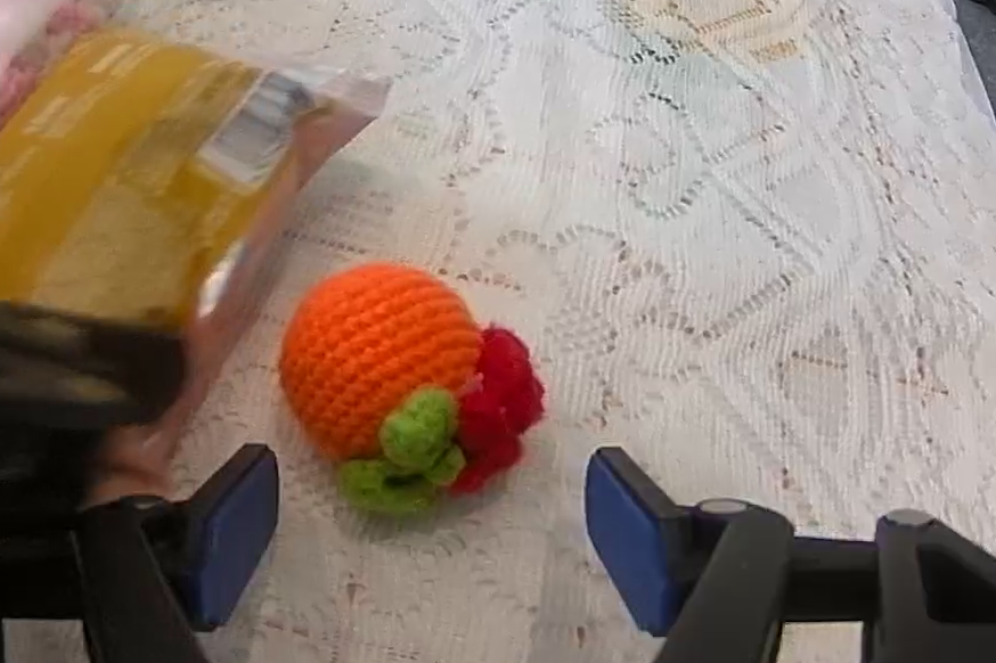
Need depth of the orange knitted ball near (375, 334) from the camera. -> Around 0.164 m.
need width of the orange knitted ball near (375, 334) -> Around 0.040 m.
